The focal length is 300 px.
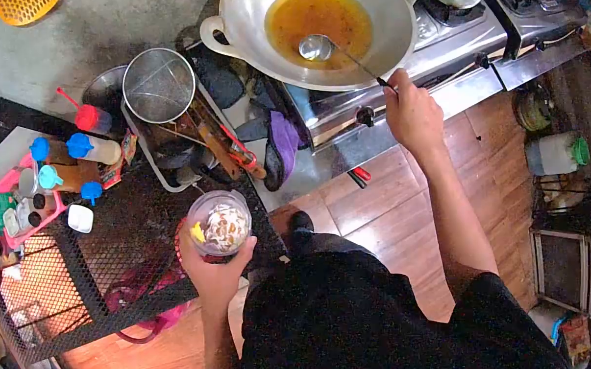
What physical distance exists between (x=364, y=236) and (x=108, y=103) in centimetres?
132.6

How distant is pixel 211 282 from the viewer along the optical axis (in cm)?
40.9

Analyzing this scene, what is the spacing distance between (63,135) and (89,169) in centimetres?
12.5

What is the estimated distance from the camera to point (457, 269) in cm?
37.8

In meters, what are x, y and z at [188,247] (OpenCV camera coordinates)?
(-0.152, 0.090, 0.402)

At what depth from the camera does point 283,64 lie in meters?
0.567

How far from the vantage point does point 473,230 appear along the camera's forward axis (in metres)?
0.359

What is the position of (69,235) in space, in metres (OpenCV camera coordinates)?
(-0.677, 0.151, 0.711)

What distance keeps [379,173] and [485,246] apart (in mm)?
1164

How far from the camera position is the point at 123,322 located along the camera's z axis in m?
0.714

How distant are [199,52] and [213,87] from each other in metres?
0.105

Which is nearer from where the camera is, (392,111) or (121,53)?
(392,111)

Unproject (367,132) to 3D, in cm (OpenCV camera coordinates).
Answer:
(19.1, -13.8, 77.5)

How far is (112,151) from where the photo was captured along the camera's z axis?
69.7cm

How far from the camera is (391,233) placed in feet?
5.061

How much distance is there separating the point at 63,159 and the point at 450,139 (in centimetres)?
182.8

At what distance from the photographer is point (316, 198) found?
1540 mm

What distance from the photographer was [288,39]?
58.8 centimetres

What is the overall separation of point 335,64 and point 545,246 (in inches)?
74.07
